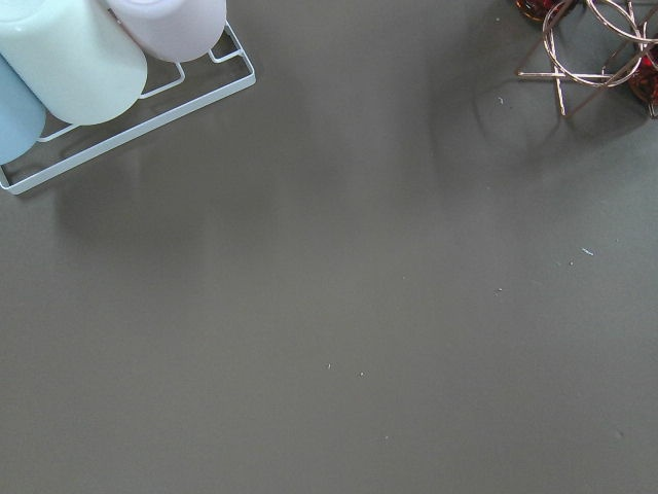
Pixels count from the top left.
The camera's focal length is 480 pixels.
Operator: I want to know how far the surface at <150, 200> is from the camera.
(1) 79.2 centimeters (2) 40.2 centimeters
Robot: (2) 40.2 centimeters
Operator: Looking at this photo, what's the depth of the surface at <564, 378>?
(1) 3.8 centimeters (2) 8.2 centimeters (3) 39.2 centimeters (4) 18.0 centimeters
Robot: (3) 39.2 centimeters
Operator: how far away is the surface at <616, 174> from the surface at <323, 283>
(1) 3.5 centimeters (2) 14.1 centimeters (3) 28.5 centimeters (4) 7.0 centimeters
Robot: (3) 28.5 centimeters
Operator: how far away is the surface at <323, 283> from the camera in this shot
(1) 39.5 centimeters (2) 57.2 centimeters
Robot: (1) 39.5 centimeters
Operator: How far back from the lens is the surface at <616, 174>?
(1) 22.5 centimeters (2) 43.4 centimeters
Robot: (2) 43.4 centimeters
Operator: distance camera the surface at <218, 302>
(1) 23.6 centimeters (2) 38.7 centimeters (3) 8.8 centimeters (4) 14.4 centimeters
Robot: (2) 38.7 centimeters
